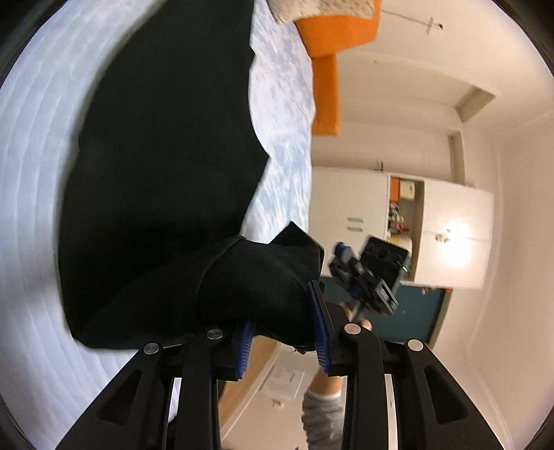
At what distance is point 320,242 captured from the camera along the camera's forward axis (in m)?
1.96

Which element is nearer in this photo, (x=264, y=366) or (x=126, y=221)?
(x=126, y=221)

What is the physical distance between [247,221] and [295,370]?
2.18 meters

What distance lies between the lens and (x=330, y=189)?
189.1cm

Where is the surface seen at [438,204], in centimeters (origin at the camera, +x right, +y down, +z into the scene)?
(145.1, -30.8, 154.8)

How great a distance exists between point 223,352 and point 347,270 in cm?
19.7

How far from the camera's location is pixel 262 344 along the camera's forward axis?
2038mm

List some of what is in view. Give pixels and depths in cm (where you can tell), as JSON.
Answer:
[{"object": "white wardrobe", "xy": [416, 228], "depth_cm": 173.8}, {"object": "large black garment", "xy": [166, 156], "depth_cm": 18.0}, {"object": "pale blue fleece bed cover", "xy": [31, 180]}]

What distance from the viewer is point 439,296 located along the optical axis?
204.4cm

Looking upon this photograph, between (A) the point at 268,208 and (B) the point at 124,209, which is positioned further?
(A) the point at 268,208

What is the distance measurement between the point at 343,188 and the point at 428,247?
3.186 feet

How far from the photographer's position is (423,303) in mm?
2125

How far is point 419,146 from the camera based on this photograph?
195.8 cm

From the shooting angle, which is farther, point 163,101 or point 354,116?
point 354,116

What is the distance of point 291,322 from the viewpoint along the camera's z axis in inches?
3.67

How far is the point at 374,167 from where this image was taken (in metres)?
2.17

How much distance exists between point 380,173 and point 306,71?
4.214 ft

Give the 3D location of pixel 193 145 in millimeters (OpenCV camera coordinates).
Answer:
(-98, -104, 212)
